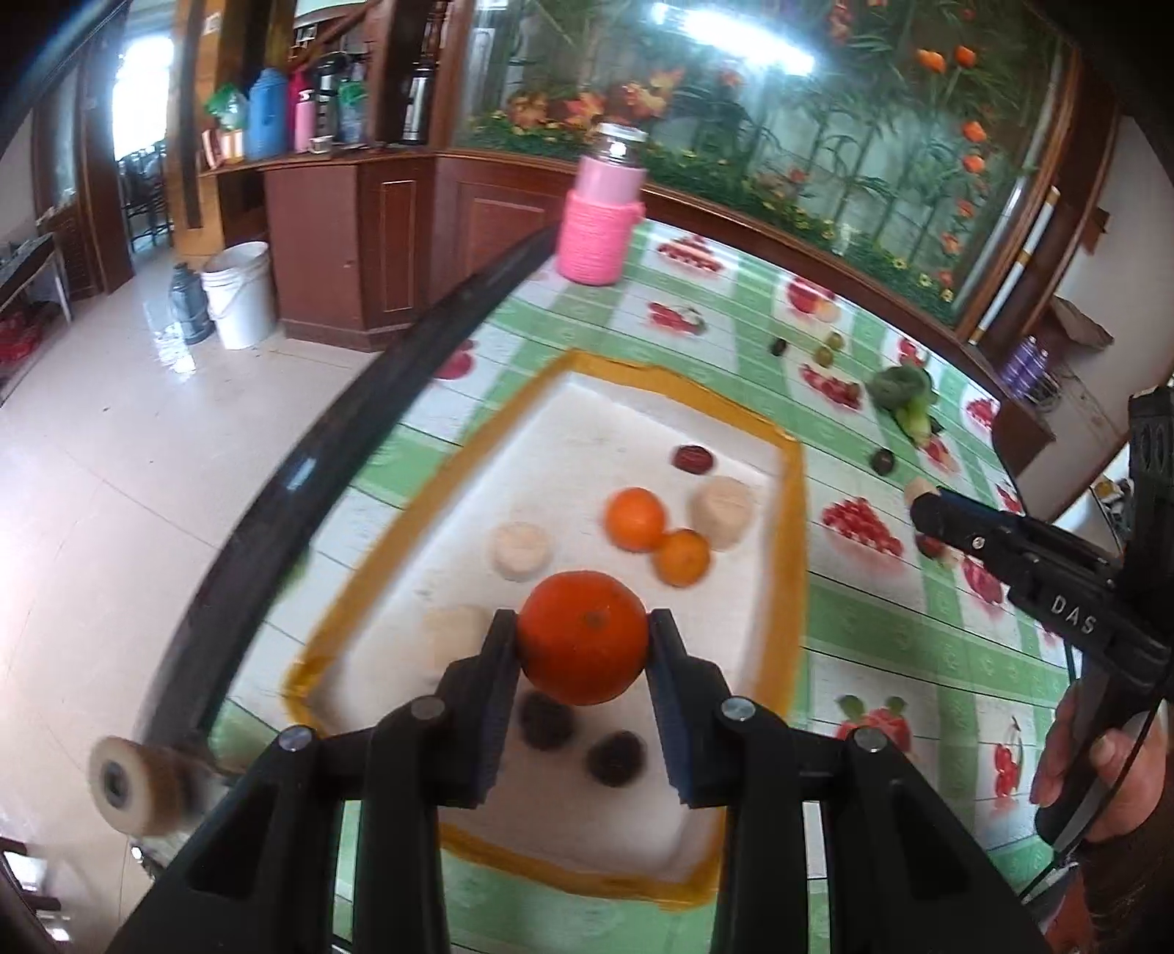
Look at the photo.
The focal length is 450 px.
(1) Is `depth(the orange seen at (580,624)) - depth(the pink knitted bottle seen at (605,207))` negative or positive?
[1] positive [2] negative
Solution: 2
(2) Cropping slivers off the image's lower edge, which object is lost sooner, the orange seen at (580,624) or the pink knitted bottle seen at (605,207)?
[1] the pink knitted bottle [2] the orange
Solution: 2
